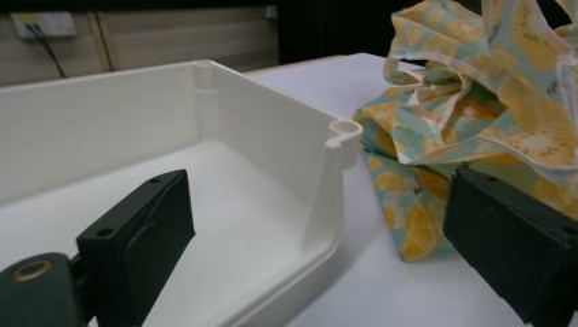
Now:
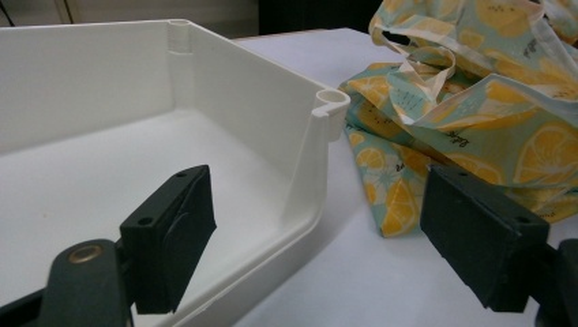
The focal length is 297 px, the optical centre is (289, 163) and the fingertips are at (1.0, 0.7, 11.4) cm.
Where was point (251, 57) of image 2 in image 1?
[269, 93]
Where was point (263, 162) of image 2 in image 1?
[283, 191]
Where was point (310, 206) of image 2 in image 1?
[328, 232]
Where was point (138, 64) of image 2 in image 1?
[167, 103]
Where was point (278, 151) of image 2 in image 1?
[297, 179]
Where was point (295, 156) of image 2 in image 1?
[313, 183]
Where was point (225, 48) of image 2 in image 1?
[246, 85]
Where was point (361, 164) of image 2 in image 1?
[380, 188]
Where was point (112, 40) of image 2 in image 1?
[145, 84]
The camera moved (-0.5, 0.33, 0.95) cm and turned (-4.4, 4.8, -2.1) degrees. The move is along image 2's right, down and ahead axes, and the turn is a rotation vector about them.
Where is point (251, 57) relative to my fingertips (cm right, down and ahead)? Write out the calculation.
In image 1: (269, 93)
Lens distortion: small
Corrected for the turn = (269, 93) rotated by (4.4, -4.8, 2.1) degrees = (246, 66)
Shift in y = 66 − 57 = 9 px, too small to triangulate
Depth ≈ 21.0 cm
Right of the camera = (x − centre x) × depth ÷ focal length = (251 − 289) × 21.0 ÷ 297 = -2.7 cm
Down from the camera = (y − centre y) × depth ÷ focal length = (57 − 163) × 21.0 ÷ 297 = -7.5 cm
From the fingertips = (right, down, depth) − fingertips = (-2.7, -7.5, 21.0) − (1.0, 0.7, 11.4) = (-3.7, -8.2, 9.6) cm
Between the fingers? no
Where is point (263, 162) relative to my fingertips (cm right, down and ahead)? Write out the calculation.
In image 1: (283, 191)
Lens distortion: small
Corrected for the turn = (283, 191) rotated by (4.4, -4.8, 2.1) degrees = (257, 167)
Shift in x = 257 − 263 = -6 px, too small to triangulate
Depth ≈ 24.0 cm
Right of the camera = (x − centre x) × depth ÷ focal length = (263 − 289) × 24.0 ÷ 297 = -2.1 cm
Down from the camera = (y − centre y) × depth ÷ focal length = (162 − 163) × 24.0 ÷ 297 = -0.1 cm
From the fingertips = (right, down, depth) − fingertips = (-2.1, -0.1, 24.0) − (1.0, 0.7, 11.4) = (-3.1, -0.8, 12.6) cm
Between the fingers? no
